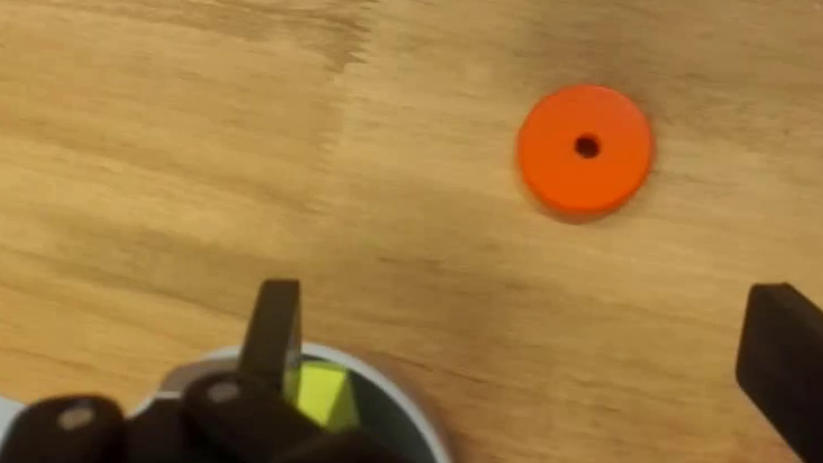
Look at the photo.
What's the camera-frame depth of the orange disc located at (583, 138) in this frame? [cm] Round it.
24 centimetres
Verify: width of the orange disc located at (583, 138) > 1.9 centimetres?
Yes
